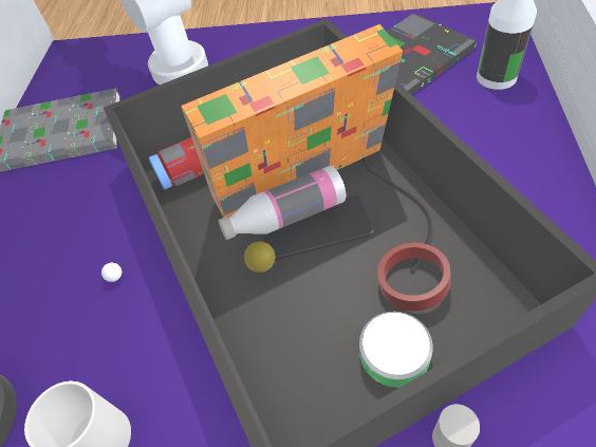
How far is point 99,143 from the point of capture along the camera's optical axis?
2.864ft

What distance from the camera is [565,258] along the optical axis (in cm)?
53.8

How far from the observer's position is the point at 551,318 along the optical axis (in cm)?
50.3

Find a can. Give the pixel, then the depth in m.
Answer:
(395, 348), 0.567 m

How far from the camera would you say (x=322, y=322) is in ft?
2.081

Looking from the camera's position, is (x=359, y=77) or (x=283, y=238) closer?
(x=359, y=77)

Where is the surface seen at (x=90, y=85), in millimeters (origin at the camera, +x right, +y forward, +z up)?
(-427, 1015, 284)

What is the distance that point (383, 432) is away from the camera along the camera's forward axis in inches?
19.98

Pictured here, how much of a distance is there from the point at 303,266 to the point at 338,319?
95mm

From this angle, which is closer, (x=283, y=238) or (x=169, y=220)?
(x=283, y=238)

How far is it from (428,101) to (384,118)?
0.186 m

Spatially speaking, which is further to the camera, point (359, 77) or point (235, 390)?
point (359, 77)

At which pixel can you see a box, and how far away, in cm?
(295, 117), 61.8 cm

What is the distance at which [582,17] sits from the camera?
2.449ft

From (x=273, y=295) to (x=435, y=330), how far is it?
217mm

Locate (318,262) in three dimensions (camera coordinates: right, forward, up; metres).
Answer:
(0.029, 0.691, -0.055)

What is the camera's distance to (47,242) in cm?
77.3

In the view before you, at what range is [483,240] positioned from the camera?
67.6 cm

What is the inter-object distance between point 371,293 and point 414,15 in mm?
641
